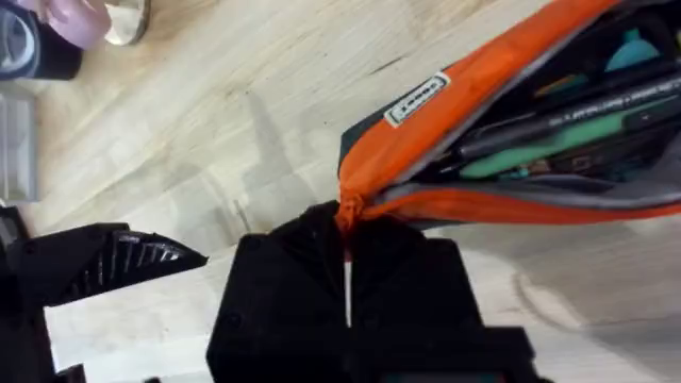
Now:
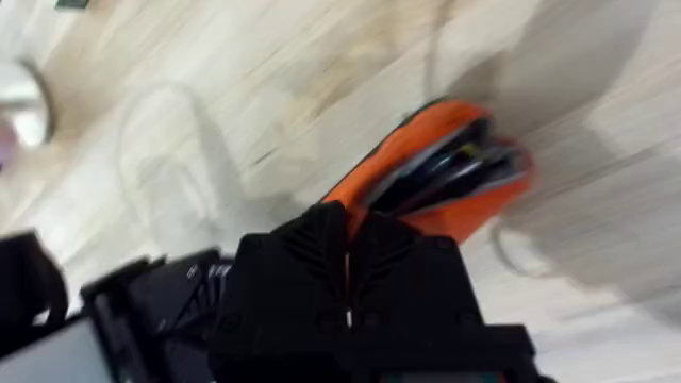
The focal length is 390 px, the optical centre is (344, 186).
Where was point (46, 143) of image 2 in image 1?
[134, 43]
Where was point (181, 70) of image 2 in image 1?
out of view
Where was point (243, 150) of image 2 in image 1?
[361, 57]
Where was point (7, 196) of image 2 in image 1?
[79, 102]
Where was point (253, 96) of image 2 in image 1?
out of view
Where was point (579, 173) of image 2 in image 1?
out of view
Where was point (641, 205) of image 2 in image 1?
out of view
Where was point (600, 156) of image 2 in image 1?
out of view
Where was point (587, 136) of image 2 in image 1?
out of view
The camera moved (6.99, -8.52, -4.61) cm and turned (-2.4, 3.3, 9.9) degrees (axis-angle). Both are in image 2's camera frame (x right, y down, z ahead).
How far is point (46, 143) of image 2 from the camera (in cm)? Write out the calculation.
Match in image 1: (134, 43)
Lens distortion: small
Without the rotation = (134, 43) rotated by (2.4, -3.3, -9.9) degrees = (76, 61)
Disparity in y = 61 - 143 = -82 px
Pixels from centre = 61 - 186 = -125 px
Depth = (focal length × move down - pixels from centre × move ahead) / disparity = (390 × (-8.52) - (-125) × (-4.61)) / (-82) = (-3322.8 - 576.25) / (-82) = -3899.05 / (-82) = 47.5 cm
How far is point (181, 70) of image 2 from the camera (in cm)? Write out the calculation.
Match in image 1: out of view, so can't triangulate
Estimated depth ≈ 36.3 cm
